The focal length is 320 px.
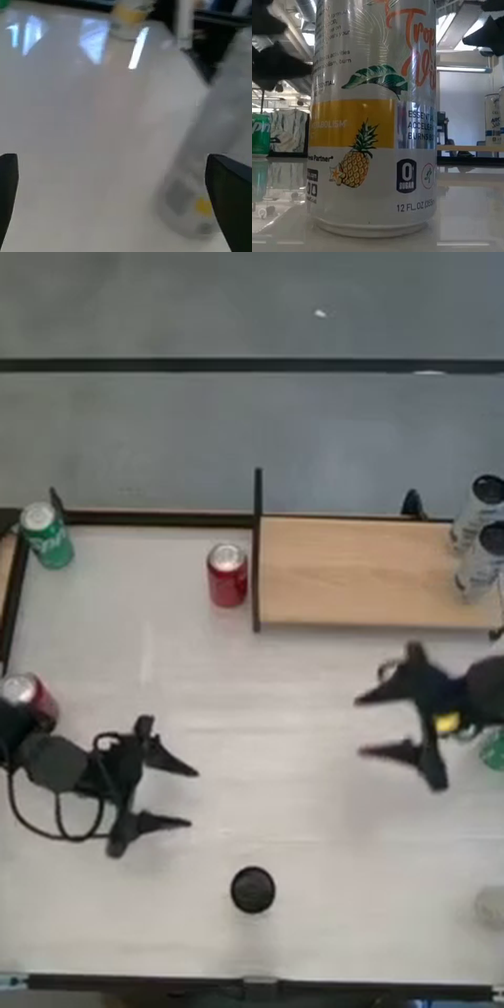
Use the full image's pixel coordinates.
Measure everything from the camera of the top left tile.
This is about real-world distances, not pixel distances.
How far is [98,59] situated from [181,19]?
207 millimetres

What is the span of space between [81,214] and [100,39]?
0.32 m

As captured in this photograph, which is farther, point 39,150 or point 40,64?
point 40,64

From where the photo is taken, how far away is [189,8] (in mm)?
573

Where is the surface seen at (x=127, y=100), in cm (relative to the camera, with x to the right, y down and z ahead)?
(0.0, -3.0, 38.0)

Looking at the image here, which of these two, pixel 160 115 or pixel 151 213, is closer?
pixel 151 213

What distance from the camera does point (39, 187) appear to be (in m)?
0.25

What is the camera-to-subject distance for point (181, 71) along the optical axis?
18.83 inches

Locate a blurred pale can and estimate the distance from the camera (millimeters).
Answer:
(238,146), 206 millimeters

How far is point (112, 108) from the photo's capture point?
0.36 meters

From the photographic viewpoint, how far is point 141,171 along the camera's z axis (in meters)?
0.30

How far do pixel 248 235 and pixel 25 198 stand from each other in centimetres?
18.4

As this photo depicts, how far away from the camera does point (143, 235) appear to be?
24.4 cm

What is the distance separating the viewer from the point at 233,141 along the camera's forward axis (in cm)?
20.7

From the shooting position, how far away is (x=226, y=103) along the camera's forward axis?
201 millimetres

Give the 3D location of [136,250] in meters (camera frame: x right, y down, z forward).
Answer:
(0.006, 0.088, 0.233)

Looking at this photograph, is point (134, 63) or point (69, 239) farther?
point (134, 63)

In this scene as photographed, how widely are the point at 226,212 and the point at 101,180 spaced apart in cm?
18.3
